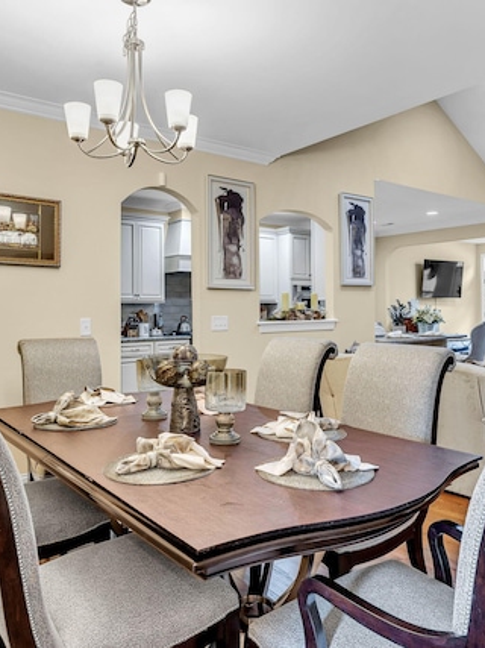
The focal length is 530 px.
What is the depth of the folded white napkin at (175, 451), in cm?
137.6
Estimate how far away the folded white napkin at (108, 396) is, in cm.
236.7
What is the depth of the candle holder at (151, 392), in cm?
198.5
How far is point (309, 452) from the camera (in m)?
1.33
